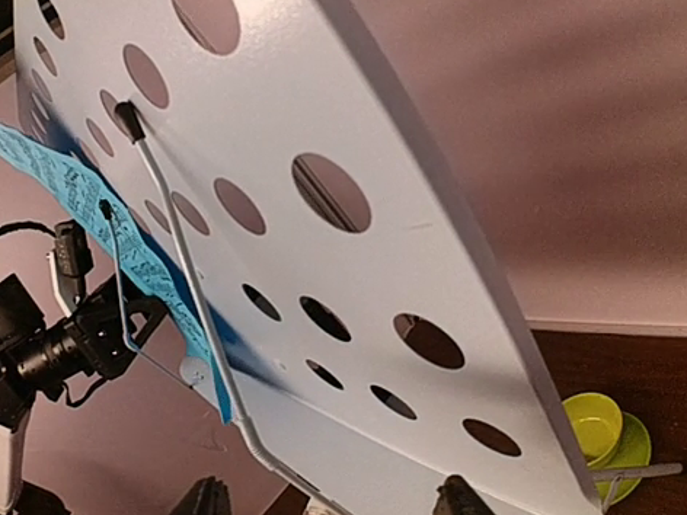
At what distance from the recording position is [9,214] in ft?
2.327

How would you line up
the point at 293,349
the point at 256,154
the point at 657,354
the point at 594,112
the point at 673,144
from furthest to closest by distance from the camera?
the point at 657,354, the point at 594,112, the point at 673,144, the point at 293,349, the point at 256,154

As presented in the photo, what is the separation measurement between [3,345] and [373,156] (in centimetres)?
50.0

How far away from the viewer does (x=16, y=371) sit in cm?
43.3

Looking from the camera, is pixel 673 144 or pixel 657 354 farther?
pixel 657 354

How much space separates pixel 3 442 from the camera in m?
0.452

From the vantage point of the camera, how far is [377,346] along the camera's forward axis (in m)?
0.141

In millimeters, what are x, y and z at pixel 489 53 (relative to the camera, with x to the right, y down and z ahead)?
(182, -248, 553)

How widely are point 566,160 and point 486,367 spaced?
0.571 m

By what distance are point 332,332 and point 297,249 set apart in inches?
1.52

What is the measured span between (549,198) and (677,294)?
0.243 meters

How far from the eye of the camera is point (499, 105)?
60.4 centimetres

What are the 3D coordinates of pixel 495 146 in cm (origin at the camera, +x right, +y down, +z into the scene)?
(21.4, -15.4, 65.8)

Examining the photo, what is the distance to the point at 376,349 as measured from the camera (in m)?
0.143

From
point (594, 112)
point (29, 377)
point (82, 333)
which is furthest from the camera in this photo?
point (594, 112)

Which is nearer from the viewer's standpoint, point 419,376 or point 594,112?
point 419,376

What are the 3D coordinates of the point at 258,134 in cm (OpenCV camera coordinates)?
(-1.8, -2.6, 10.3)

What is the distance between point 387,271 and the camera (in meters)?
0.107

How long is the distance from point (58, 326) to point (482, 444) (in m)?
0.440

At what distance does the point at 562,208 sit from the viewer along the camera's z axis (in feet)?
2.149

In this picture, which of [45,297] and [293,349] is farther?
[45,297]

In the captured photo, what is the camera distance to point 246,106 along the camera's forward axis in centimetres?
9.8

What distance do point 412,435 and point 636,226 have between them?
55.3 centimetres
